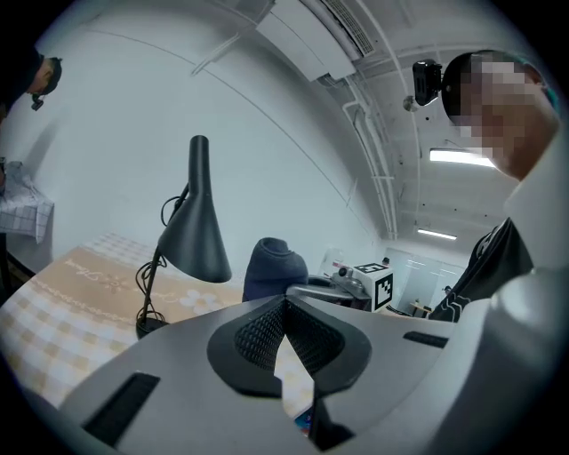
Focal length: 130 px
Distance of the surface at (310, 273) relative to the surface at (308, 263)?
A straight line from the surface at (308, 263) to the surface at (310, 273) would be 19 centimetres long.
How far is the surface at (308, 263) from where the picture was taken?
In this image, the depth of the surface at (308, 263) is roughly 183 centimetres.
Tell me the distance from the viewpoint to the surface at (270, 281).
Along the camera's viewing axis, the surface at (270, 281) is 18 centimetres out.
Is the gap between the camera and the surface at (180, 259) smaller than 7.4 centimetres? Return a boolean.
False
